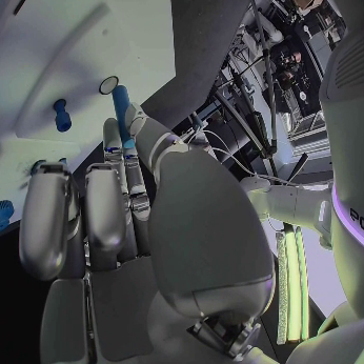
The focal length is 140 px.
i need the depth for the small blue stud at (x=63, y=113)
about 0.080 m
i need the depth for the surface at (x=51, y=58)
about 0.050 m
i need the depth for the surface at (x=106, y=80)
about 0.107 m
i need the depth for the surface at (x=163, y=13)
about 0.088 m
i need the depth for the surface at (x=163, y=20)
about 0.096 m
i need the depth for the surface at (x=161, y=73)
about 0.176 m
